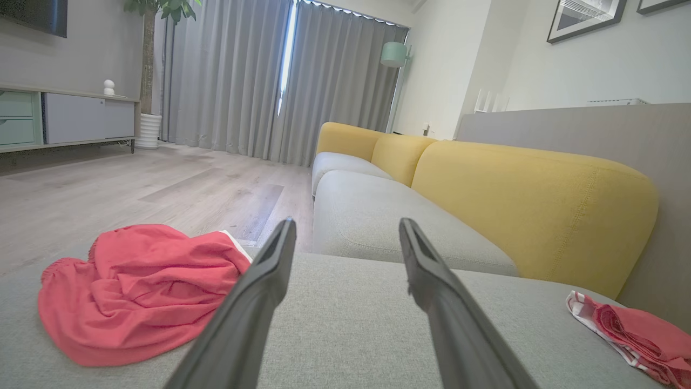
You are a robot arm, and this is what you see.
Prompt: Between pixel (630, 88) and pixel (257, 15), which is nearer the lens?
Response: pixel (630, 88)

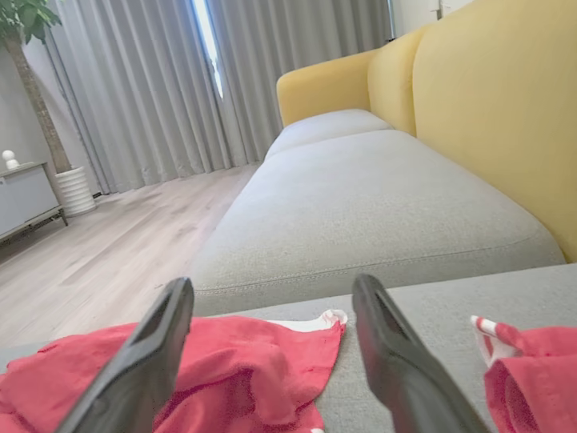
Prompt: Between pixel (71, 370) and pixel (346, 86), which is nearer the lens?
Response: pixel (71, 370)

